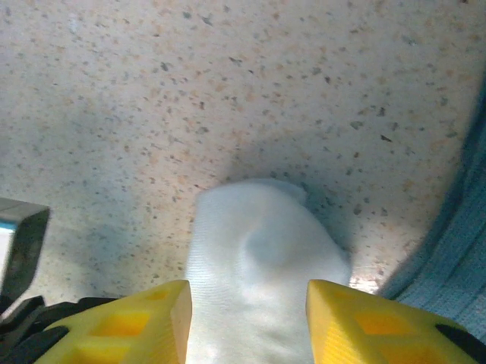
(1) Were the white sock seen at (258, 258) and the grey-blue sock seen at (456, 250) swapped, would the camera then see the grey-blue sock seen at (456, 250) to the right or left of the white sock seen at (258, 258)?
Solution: left
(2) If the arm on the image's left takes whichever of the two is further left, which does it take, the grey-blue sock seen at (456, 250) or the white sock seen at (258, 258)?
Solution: the white sock
